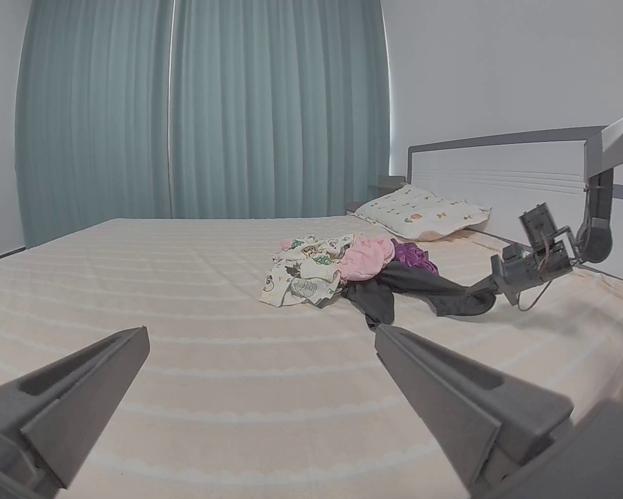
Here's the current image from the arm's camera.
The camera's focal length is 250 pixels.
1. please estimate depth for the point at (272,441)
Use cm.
That's 24.6 cm.
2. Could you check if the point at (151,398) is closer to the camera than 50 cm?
yes
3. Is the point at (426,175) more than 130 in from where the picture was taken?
no
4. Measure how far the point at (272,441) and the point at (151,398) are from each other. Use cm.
About 16.1 cm.
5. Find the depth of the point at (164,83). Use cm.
Roughly 136.3 cm.
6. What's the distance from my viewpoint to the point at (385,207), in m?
I'd say 1.374 m.
